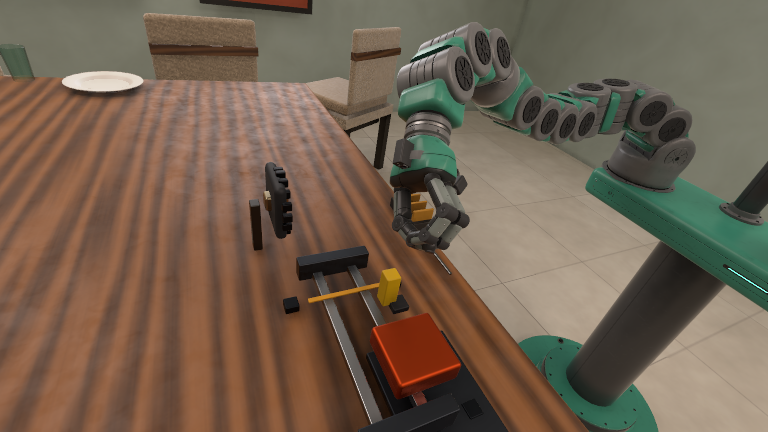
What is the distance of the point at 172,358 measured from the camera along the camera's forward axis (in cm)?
48.1

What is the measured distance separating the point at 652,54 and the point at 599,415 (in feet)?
9.095

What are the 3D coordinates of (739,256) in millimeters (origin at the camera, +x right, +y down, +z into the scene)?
(737, 84, 753)

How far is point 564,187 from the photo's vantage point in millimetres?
2884

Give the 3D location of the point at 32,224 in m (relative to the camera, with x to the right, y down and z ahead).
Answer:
(-0.624, 0.015, 0.644)

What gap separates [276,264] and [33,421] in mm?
345

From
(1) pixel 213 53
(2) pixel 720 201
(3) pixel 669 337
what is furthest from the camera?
(1) pixel 213 53

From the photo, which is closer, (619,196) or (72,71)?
(619,196)

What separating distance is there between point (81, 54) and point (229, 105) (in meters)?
2.168

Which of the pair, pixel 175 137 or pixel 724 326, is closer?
pixel 175 137

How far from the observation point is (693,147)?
2.913ft

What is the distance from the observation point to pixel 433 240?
1.306ft

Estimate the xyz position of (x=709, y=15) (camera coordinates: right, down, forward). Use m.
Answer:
(2.164, -1.333, 2.414)

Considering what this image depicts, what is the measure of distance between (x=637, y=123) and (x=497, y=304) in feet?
3.550

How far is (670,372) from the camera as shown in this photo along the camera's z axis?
154.8 cm

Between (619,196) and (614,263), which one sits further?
(614,263)

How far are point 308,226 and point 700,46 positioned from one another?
3120 millimetres

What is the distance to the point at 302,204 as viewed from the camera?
81.3 cm

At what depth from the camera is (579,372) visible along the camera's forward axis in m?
1.227

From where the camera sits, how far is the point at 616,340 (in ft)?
3.576

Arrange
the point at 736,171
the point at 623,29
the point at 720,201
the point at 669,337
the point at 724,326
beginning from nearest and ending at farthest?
the point at 720,201, the point at 669,337, the point at 724,326, the point at 736,171, the point at 623,29

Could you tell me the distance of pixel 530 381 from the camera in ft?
1.735

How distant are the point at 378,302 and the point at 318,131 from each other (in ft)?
2.343
